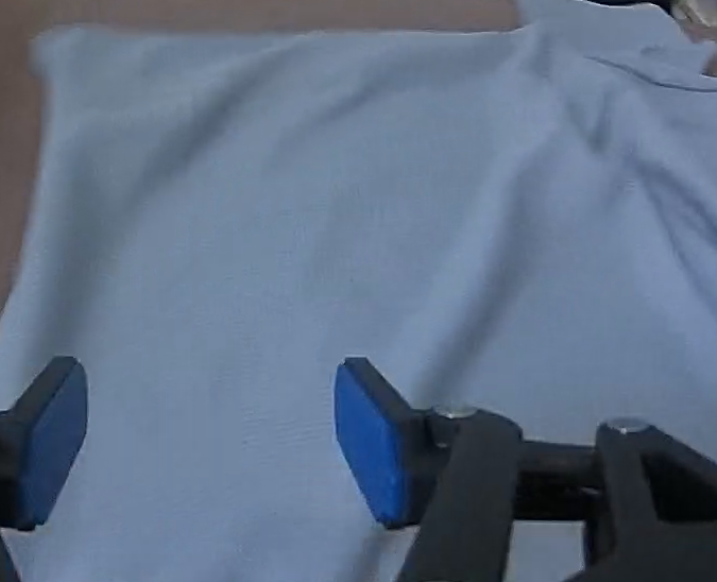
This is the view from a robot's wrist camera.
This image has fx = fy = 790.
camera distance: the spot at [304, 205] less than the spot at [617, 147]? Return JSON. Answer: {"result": true}
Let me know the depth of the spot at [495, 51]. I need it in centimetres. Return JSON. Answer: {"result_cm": 63.1}
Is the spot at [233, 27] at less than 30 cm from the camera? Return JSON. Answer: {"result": false}
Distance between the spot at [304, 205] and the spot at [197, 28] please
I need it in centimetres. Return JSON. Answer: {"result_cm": 22.7}
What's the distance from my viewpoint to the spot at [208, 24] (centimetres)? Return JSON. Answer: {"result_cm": 62.3}
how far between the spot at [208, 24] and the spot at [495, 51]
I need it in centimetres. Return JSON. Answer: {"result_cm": 23.9}
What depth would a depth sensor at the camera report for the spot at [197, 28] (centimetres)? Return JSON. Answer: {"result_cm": 61.5}
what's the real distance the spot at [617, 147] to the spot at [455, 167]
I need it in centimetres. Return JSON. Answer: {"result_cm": 13.1}
